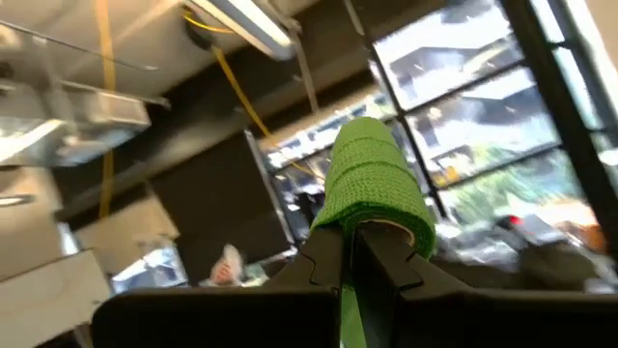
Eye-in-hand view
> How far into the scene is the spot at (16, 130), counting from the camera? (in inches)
108.1
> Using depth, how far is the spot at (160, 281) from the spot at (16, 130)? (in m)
2.270
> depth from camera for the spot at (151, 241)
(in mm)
4064
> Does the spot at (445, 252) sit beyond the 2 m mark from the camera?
No.
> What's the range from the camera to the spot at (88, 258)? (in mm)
4079
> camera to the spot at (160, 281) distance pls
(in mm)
4007
